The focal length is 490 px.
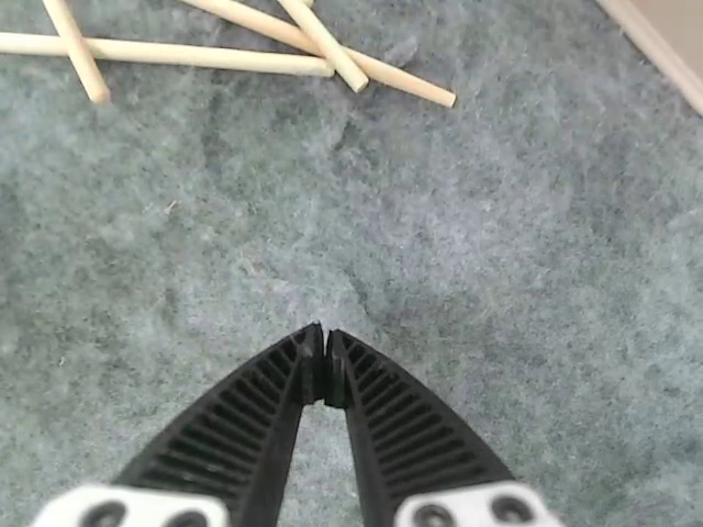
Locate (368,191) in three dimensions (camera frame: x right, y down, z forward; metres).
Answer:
(0.002, -0.024, 0.162)

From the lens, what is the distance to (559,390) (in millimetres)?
172

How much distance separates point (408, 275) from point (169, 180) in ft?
0.27

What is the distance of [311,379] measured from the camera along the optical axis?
0.12 meters

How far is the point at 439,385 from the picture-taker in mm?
166

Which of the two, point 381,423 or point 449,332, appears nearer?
point 381,423

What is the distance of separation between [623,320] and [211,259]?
14.1cm

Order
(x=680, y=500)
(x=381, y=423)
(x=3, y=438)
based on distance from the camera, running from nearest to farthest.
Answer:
(x=381, y=423), (x=3, y=438), (x=680, y=500)

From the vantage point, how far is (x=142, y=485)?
7.9cm

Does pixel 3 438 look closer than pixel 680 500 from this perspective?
Yes

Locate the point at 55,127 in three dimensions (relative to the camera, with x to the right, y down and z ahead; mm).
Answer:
(-93, -41, 151)

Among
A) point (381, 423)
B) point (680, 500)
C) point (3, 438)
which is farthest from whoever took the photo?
point (680, 500)

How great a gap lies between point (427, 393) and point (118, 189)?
113 mm

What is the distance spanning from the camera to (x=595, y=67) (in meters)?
0.17

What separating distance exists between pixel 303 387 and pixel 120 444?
0.07m

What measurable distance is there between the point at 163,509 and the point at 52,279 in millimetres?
109

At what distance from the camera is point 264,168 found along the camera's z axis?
0.16 meters

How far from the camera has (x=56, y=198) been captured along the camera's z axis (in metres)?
0.15

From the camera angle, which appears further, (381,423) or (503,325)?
(503,325)

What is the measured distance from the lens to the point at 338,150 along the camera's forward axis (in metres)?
0.16

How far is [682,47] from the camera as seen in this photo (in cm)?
16.1

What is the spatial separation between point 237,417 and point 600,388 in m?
0.13

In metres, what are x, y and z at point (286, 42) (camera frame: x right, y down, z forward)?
(-0.024, -0.070, 0.157)
